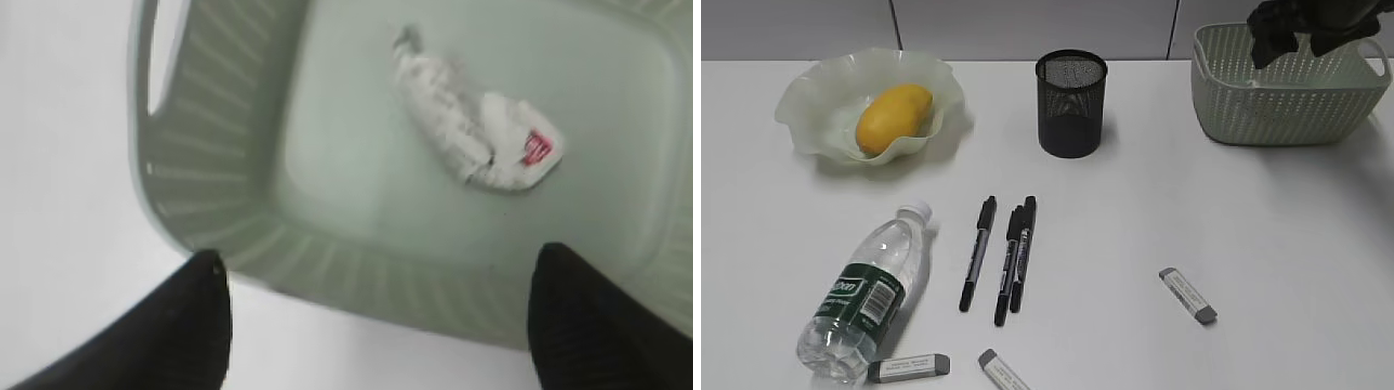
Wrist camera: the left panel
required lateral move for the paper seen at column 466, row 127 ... Right
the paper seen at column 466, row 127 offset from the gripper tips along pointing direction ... 10.5 cm
